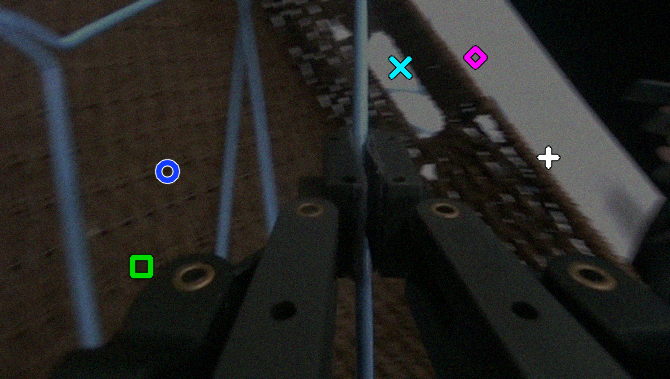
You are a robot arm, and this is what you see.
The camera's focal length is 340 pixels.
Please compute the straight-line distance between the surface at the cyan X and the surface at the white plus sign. Approx. 238 mm
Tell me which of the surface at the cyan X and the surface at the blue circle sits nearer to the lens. The surface at the blue circle
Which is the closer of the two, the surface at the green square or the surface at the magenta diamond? The surface at the green square
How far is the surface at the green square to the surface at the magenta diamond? Approx. 464 mm
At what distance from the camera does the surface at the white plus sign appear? Approx. 442 mm
